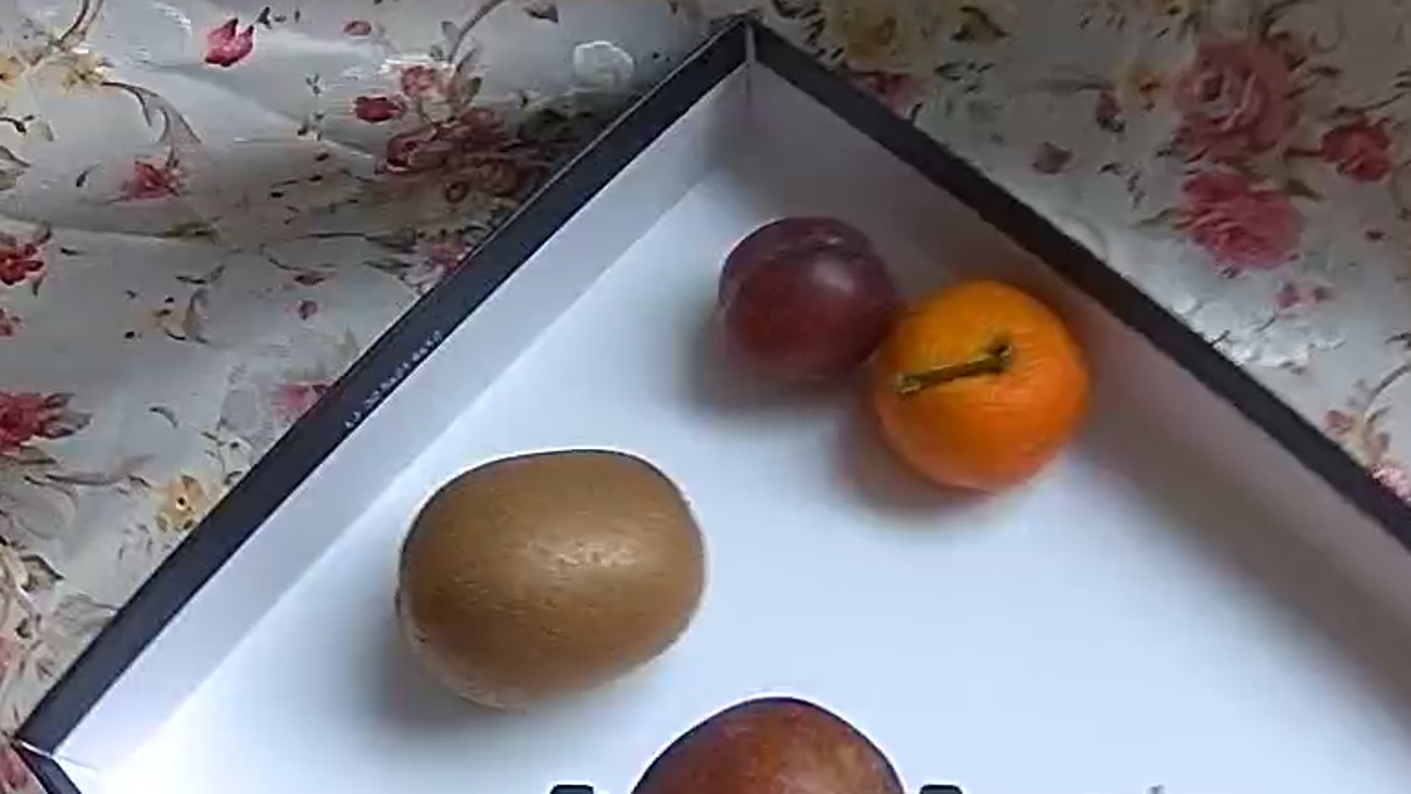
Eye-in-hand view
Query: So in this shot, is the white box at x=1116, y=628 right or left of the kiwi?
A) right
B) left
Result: A) right
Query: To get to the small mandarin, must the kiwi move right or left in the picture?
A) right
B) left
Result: A) right
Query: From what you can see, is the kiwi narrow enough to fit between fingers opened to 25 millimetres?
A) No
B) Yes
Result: A) No
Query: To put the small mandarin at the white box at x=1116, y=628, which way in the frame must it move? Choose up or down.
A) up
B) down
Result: B) down
